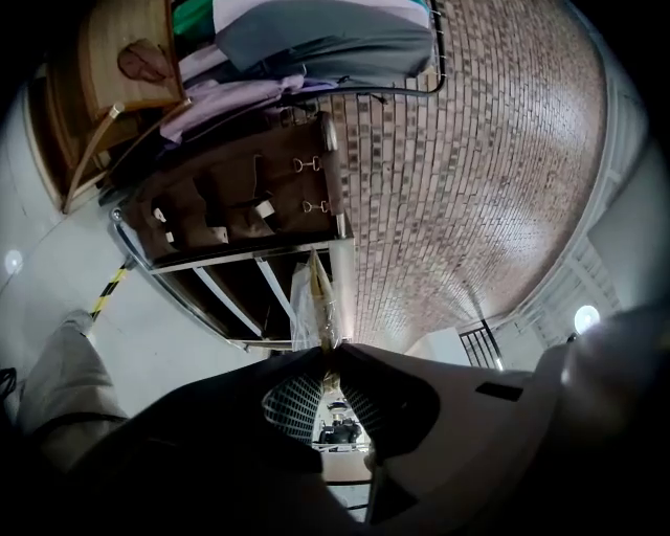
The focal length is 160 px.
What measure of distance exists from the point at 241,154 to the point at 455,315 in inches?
113.64

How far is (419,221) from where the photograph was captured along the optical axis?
36.88 inches

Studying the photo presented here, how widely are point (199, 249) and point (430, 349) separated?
3098mm

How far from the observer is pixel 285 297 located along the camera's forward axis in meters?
0.621

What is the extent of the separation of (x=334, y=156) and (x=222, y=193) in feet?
0.895

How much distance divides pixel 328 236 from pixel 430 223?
882mm

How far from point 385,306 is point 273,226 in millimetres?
1550

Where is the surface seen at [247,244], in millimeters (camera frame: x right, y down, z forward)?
(-245, -65, 431)

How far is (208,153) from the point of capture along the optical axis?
10.93 inches

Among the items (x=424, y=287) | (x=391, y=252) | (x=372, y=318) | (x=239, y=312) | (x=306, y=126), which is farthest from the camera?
(x=372, y=318)

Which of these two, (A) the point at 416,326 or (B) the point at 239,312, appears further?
(A) the point at 416,326

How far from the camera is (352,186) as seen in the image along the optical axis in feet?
2.569

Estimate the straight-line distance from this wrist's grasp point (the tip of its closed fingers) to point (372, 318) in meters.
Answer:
1.871

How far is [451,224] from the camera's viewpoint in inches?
37.41

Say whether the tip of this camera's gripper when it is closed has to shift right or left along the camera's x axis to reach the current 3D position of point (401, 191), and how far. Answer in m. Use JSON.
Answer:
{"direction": "right", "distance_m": 0.388}

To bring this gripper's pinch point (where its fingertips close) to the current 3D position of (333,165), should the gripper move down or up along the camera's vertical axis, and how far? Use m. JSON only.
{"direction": "up", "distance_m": 0.261}

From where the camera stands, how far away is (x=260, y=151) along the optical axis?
0.924ft

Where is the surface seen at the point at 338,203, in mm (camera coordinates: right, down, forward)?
(17, -147, 354)

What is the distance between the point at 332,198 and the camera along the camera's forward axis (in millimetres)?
343

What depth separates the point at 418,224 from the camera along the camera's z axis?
954mm

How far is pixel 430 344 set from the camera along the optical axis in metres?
2.232

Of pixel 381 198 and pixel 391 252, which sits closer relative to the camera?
pixel 381 198

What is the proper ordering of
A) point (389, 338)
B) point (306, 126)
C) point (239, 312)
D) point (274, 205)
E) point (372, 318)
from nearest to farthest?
1. point (306, 126)
2. point (274, 205)
3. point (239, 312)
4. point (372, 318)
5. point (389, 338)

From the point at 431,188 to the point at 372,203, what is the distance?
37.8 centimetres

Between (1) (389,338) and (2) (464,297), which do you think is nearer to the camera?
(2) (464,297)

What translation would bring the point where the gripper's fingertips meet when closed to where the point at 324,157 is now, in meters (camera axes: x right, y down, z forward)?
(-0.023, -0.274, 0.172)

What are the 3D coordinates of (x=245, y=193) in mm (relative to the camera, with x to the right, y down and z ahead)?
(-191, -164, 309)
